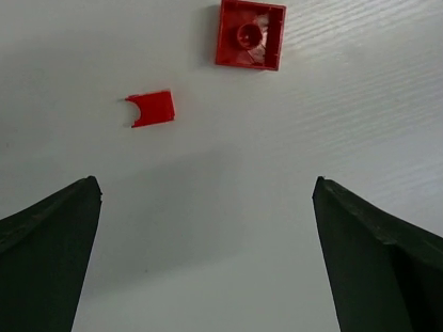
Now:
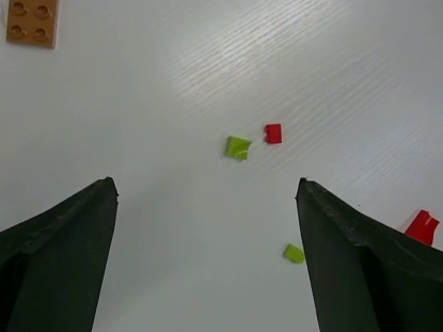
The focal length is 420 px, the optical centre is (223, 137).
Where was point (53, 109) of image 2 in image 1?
[280, 73]
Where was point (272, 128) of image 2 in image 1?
out of view
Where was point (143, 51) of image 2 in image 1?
[414, 26]
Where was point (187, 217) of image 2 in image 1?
hidden
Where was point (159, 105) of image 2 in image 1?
[410, 102]
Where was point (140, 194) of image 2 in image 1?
hidden
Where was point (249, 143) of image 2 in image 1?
out of view
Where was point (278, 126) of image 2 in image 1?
out of view
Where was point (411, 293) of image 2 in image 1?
on the gripper
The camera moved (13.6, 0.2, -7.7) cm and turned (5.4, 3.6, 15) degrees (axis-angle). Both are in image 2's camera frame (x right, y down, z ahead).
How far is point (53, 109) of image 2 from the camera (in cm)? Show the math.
In image 1: (280, 73)
Lens distortion: small
With the camera's turn undone = (280, 73) rotated by (-5.4, -3.6, -15) degrees = (240, 104)
Shift in x = 240 - 53 = 187 px
Pixels from centre = 240 - 223 = 17 px
Depth = (focal length * move right - pixels from centre * move ahead) / shift = (420 * 13.6 - 17 * (-7.7)) / 187 = (5712 - (-130.9)) / 187 = 5842.9 / 187 = 31.2 cm
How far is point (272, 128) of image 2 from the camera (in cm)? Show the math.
In image 1: out of view, so can't triangulate
Depth by eye ~ 33.8 cm
